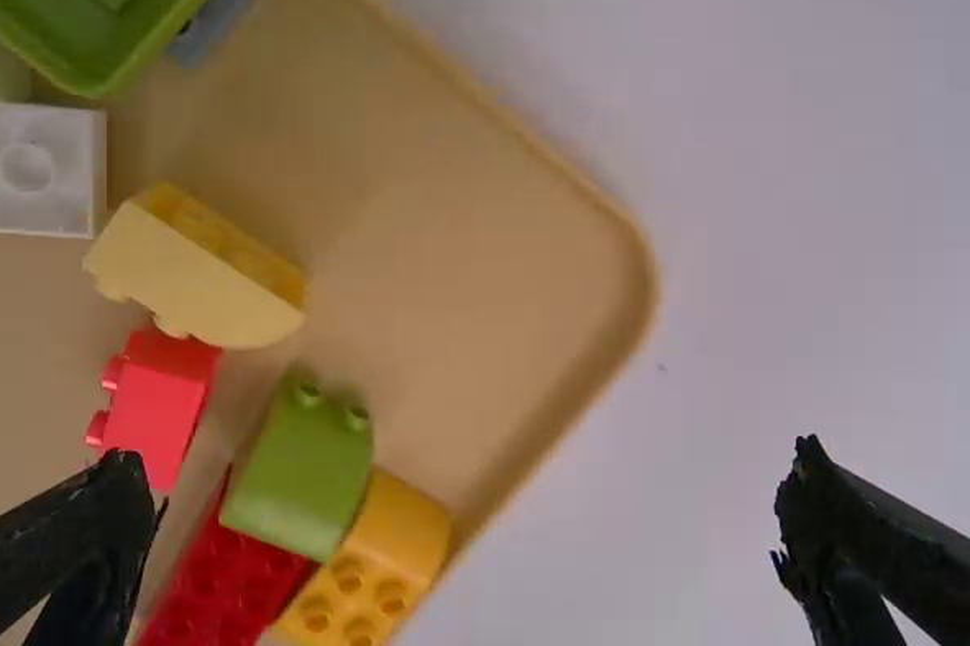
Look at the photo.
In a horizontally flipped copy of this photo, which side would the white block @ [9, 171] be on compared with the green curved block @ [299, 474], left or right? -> right
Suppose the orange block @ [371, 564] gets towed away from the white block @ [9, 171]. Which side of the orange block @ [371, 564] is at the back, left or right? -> left
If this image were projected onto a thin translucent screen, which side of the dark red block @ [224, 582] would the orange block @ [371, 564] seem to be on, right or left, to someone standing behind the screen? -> left
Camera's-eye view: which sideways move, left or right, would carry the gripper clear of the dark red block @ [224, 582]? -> right
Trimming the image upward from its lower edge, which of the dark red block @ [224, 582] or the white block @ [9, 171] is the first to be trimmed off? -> the dark red block
